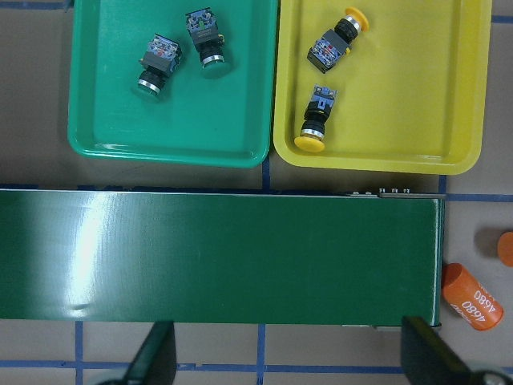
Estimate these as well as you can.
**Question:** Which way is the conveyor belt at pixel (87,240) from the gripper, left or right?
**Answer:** Left.

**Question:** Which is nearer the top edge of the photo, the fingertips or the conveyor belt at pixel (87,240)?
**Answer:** The conveyor belt at pixel (87,240).

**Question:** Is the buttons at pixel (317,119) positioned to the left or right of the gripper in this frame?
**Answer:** Right.

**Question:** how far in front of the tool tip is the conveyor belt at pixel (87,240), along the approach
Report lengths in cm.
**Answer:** ~26.8 cm.

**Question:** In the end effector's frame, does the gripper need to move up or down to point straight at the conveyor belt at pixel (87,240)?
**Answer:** Down.

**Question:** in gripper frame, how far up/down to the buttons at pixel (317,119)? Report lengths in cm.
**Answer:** Up by 11.3 cm.

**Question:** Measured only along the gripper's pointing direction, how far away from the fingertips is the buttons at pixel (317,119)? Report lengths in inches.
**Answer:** ~12.2 in.

